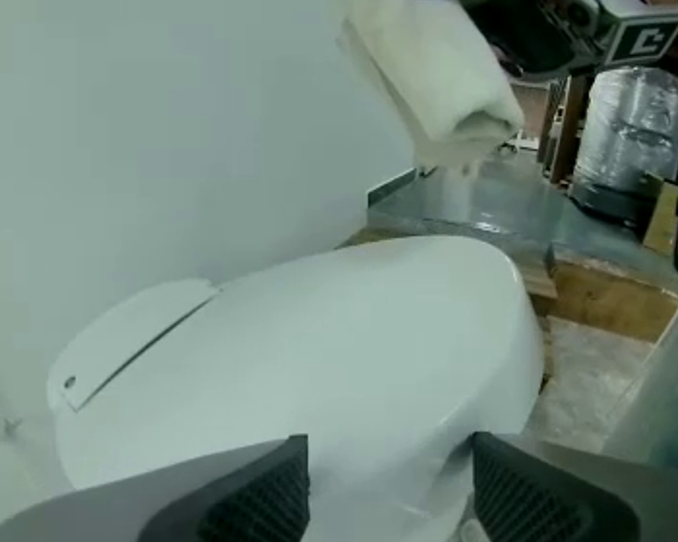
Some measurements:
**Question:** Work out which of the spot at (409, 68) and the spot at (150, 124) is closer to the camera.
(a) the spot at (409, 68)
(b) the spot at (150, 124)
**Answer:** a

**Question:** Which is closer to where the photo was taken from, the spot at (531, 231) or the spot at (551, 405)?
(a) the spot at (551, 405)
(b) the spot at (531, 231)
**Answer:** a

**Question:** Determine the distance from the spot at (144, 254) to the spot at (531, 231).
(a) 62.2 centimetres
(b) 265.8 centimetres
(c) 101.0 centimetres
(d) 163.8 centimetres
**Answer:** d

